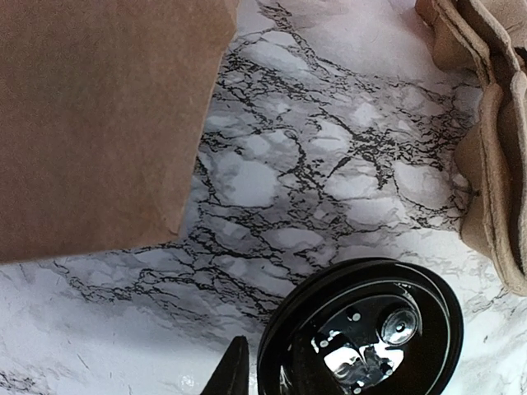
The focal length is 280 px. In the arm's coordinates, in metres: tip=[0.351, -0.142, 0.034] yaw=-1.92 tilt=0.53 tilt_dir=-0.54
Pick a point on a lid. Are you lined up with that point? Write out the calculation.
Lid: at (362, 327)
Spot straight below the gripper: (269, 340)
Offset right in the image ≈ 0.040 m
Offset up in the image ≈ 0.001 m
Image right, in the arm's axes = (cos(yaw), sin(yaw)) = (cos(-1.92), sin(-1.92)) = (-0.342, -0.940)
Image up, in the arm's axes = (-sin(yaw), cos(yaw)) = (0.940, -0.342)
Move = offset right × image right + offset up × image up = 0.040 × (-0.342, -0.940) + 0.001 × (0.940, -0.342) = (-0.013, -0.038) m
Target = tip + move = (0.351, -0.142) + (-0.013, -0.038) = (0.338, -0.180) m
Length of the move = √((-0.013)² + (-0.038)²) = 0.040 m
Lined up (within 0.02 m)? 0.040 ≥ 0.02, so no
